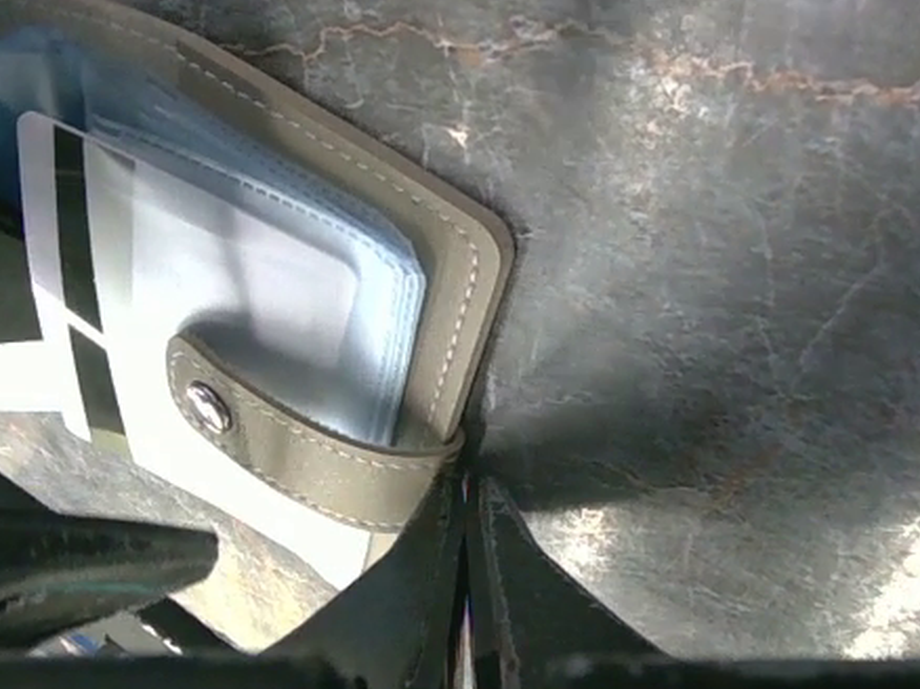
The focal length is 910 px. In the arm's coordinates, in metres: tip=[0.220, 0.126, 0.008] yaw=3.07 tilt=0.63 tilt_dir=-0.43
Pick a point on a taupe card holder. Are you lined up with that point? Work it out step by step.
Taupe card holder: at (358, 484)
Where the gripper would land if it went straight down: (479, 479)
Error right in the picture ≈ -0.012 m
Error up in the picture ≈ 0.005 m
Picture right, in the arm's axes = (cos(yaw), sin(yaw)) = (cos(3.07), sin(3.07)) = (-0.997, 0.072)
Picture up, in the arm's axes = (-sin(yaw), cos(yaw)) = (-0.072, -0.997)
Move = error right * picture right + error up * picture up = -0.012 * (-0.997, 0.072) + 0.005 * (-0.072, -0.997) = (0.012, -0.006) m
Target = tip + move = (0.220, 0.126) + (0.012, -0.006) = (0.232, 0.120) m
Distance to move = sqrt(0.012^2 + (-0.006)^2) = 0.013 m
Lined up (within 0.02 m)? 0.013 < 0.02, so yes
